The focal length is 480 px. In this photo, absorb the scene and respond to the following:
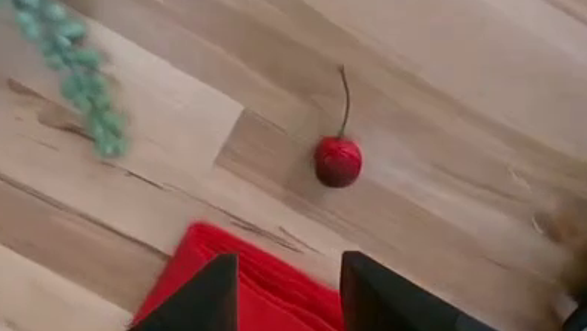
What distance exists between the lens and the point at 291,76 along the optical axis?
220 mm

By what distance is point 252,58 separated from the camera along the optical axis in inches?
8.57

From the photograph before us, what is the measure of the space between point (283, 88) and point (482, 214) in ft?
0.37

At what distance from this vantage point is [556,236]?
23.9 cm

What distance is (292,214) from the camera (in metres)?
0.24

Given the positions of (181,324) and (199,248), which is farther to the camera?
(199,248)

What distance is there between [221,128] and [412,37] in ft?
0.31

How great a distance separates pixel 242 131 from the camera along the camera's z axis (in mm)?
227

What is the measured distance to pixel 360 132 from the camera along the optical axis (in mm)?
227

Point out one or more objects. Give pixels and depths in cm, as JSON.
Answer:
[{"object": "small red cherry", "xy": [338, 161], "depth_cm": 21.2}]

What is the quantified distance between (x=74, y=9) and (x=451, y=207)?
0.647ft

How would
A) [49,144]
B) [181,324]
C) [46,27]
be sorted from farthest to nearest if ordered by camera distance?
[49,144], [46,27], [181,324]

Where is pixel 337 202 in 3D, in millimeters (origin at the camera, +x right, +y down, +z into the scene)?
(21, 18, 237)

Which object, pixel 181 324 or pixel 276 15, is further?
pixel 276 15

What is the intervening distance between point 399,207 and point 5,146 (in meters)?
0.20

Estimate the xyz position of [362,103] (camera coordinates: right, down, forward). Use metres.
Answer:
(0.030, -0.028, 0.223)

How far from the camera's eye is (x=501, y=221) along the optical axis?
0.24 m

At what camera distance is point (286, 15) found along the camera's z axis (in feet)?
0.70
